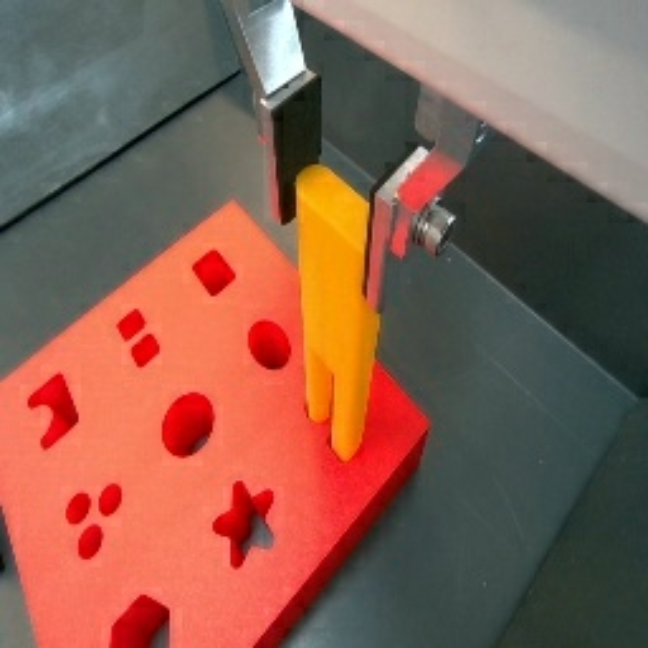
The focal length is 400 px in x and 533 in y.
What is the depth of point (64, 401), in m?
0.306
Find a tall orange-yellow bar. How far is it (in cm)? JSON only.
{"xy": [340, 332], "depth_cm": 17.3}
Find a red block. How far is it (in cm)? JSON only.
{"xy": [132, 494], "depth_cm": 24.9}
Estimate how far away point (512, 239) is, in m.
0.332
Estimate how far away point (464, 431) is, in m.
0.302
